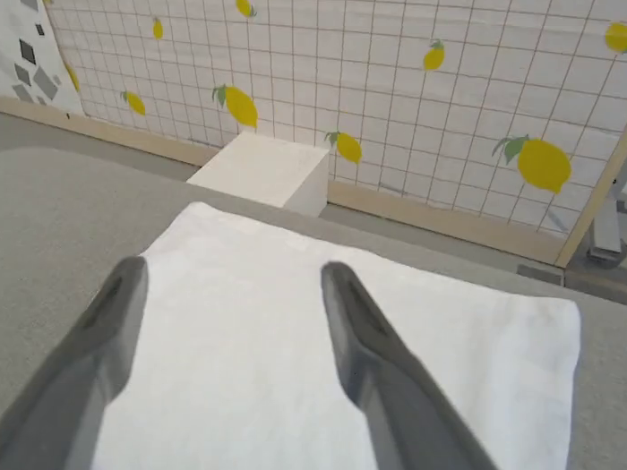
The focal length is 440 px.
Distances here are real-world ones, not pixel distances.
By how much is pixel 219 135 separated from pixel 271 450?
0.922 m

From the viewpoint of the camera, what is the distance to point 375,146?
0.932m

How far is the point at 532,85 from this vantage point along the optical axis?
759 mm

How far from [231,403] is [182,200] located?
0.255 meters

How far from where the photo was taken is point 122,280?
0.309 ft

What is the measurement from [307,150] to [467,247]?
0.379m

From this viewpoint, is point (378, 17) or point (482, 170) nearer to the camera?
point (378, 17)

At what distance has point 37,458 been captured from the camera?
56 mm

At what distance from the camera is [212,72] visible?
3.194ft

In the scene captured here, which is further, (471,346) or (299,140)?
(299,140)

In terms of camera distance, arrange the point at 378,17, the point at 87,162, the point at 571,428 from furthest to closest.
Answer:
the point at 378,17, the point at 87,162, the point at 571,428

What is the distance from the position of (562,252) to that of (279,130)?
0.593 m

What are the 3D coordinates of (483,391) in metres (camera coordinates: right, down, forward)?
(0.107, 0.101, 0.313)

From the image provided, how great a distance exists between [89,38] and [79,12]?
63 millimetres

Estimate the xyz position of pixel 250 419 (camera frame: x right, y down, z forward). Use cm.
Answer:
(-4.0, 11.9, 28.2)

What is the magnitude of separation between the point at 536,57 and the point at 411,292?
0.533 m

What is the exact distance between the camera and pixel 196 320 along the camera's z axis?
0.339 metres

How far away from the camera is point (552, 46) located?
715 millimetres

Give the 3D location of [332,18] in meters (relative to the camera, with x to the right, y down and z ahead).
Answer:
(0.034, -0.384, 0.804)

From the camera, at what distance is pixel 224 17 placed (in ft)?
2.888

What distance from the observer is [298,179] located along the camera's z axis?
898 millimetres

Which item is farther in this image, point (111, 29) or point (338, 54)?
point (111, 29)

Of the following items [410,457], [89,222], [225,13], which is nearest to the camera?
[410,457]
